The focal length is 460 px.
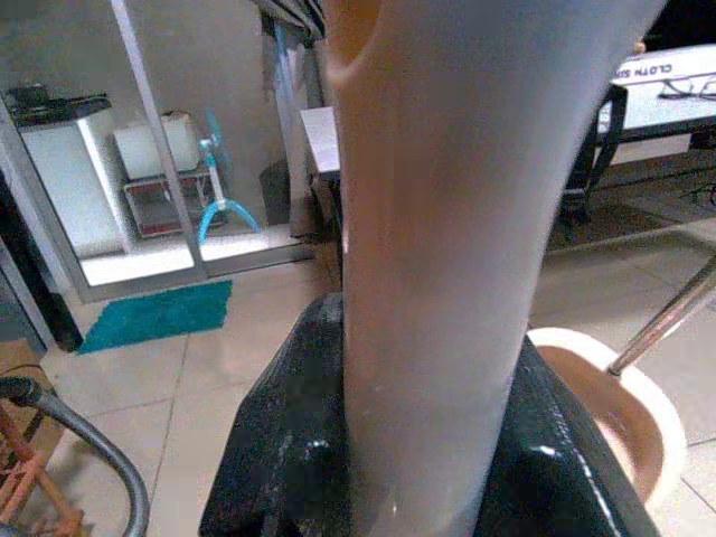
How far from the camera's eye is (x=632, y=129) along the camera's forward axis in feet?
2.513

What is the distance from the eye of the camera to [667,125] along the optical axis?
761 mm

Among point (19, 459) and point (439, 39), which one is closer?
point (439, 39)

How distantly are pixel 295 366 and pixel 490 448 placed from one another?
0.092 ft

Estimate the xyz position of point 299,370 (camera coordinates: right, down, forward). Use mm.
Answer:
(-9, 14, 62)

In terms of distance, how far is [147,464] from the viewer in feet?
3.352

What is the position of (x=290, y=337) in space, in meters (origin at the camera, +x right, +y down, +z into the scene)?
(-0.012, 0.011, 0.076)

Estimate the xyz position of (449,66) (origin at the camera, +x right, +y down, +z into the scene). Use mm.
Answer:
(9, -21, 48)

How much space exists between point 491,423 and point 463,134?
0.118 ft

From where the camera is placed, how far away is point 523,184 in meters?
0.054

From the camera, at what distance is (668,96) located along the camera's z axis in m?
0.883

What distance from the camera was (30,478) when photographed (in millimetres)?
780

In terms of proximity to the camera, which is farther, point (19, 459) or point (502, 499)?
point (19, 459)

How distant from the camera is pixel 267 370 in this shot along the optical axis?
2.85 inches

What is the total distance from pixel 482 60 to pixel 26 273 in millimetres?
1589

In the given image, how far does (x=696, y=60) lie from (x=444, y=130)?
1.246m

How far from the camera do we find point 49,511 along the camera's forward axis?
0.899 m

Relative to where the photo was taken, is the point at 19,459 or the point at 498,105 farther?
the point at 19,459

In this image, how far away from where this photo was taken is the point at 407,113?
0.169 feet

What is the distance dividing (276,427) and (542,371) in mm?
37

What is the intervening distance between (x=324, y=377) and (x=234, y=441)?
16 mm
